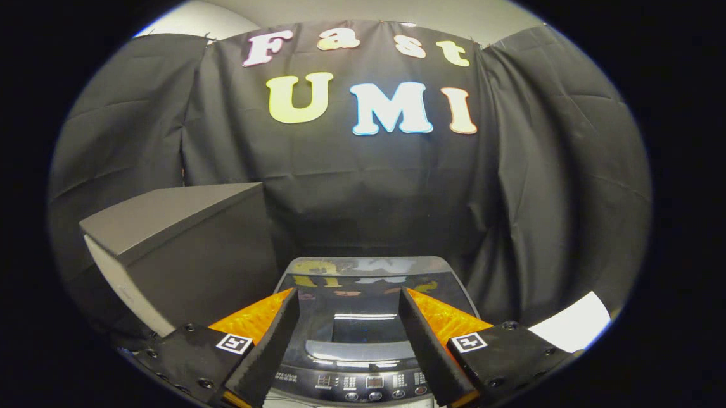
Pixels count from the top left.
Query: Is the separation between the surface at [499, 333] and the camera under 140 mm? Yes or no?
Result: Yes.
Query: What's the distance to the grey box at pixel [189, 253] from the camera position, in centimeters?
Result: 18.9 cm.
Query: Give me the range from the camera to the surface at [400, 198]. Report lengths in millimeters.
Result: 914 mm.
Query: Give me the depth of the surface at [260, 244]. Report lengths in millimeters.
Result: 360 mm.
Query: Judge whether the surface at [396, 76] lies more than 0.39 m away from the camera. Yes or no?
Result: Yes.
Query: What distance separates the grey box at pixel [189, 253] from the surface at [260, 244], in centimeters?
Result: 17.3 cm.
